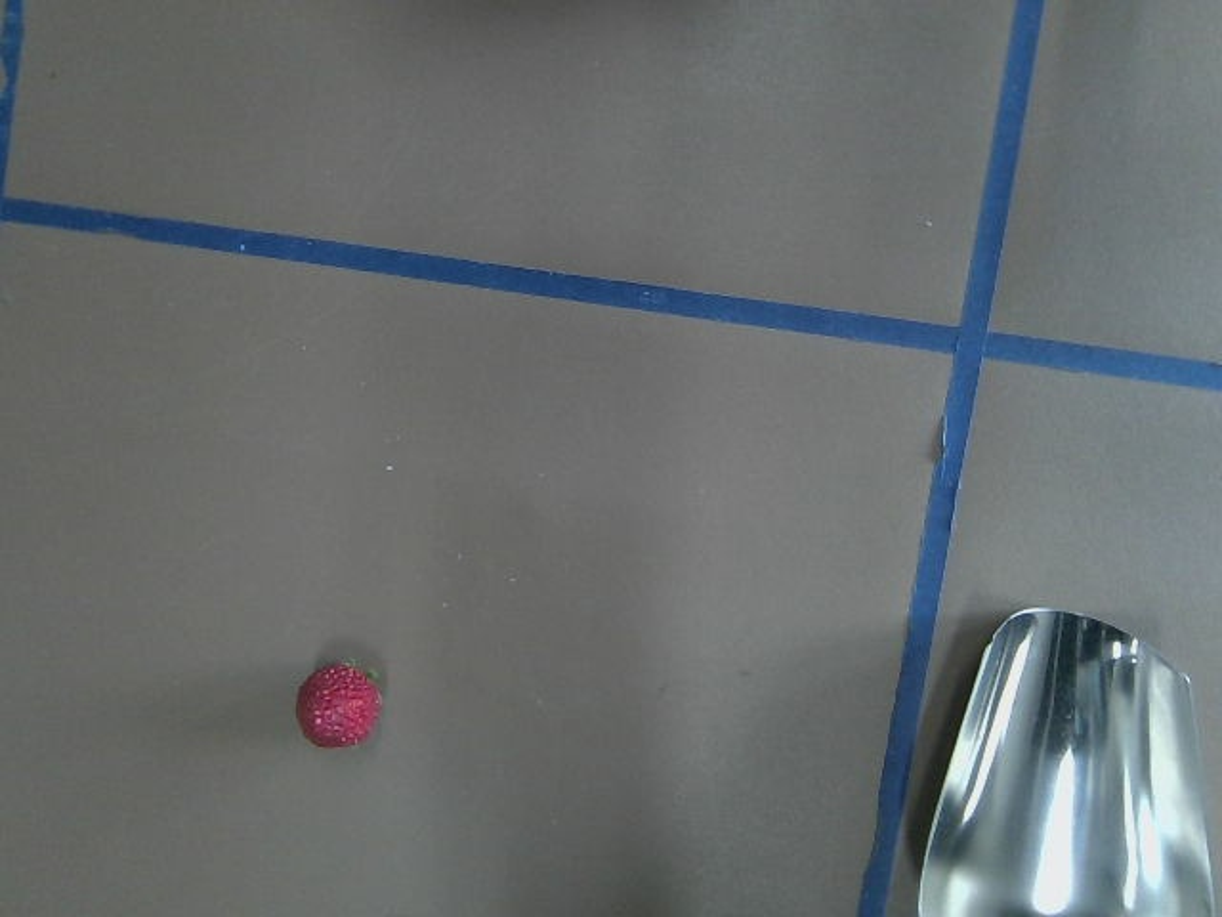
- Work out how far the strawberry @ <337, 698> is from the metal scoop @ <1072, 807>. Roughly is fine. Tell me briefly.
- Best guess: 27 cm.
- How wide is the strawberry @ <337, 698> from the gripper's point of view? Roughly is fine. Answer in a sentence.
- It measures about 3 cm.
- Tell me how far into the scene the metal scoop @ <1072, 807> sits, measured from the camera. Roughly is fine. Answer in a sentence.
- Its depth is about 32 cm.
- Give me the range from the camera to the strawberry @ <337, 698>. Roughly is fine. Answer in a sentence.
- Its depth is about 33 cm.
